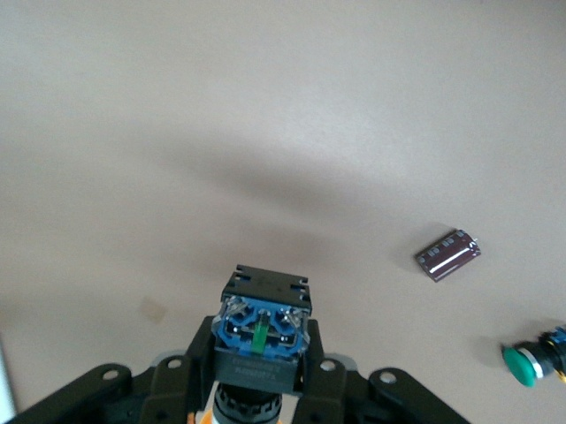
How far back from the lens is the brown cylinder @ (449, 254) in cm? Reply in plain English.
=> Somewhere near 32.2 cm.
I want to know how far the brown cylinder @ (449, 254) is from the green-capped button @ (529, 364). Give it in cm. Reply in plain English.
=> It's about 14.1 cm.
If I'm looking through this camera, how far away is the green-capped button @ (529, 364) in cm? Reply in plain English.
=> Maybe 33.6 cm.
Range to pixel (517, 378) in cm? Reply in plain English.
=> The depth is 34.8 cm.
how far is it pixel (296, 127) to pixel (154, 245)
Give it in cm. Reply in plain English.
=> That's roughly 19.4 cm.
